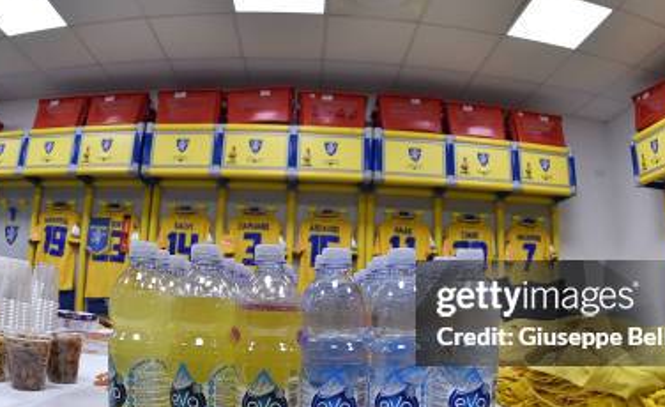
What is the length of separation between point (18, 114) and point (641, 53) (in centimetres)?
538

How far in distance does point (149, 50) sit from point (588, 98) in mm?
3548

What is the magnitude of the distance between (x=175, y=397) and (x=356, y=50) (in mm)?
3152

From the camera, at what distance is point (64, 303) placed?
11.6 ft

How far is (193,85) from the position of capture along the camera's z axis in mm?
3836

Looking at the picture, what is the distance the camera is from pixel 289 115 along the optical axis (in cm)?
345

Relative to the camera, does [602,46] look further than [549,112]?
No

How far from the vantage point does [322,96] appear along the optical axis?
3493mm

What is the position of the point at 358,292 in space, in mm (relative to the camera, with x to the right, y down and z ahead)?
(37, 136, 674)

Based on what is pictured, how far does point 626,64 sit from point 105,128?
3991 millimetres

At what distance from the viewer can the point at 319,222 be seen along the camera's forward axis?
3539mm

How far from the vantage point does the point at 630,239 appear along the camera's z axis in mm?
3628

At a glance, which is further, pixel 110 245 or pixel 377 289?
pixel 110 245

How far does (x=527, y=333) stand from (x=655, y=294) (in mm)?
1138

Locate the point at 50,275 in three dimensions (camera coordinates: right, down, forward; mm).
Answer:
(-695, 176, 1055)

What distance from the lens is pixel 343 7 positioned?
2953 mm

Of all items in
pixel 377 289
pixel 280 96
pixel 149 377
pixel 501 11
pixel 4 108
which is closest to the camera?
pixel 149 377

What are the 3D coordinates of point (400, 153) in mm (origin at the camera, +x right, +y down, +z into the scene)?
(503, -380, 3322)

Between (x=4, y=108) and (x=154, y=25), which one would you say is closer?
(x=154, y=25)

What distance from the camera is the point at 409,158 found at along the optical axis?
332cm

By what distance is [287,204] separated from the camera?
3600mm

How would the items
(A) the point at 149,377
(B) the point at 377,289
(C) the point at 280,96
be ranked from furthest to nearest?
(C) the point at 280,96 > (B) the point at 377,289 > (A) the point at 149,377

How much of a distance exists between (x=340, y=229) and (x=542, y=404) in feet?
8.97
